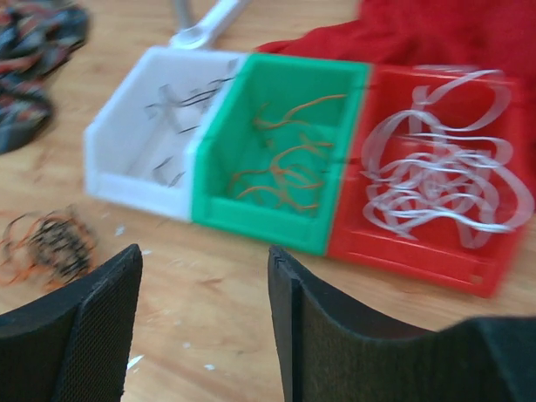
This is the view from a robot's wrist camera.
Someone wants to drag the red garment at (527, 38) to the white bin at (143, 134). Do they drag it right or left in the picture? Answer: left
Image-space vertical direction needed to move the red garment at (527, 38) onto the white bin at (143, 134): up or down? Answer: down
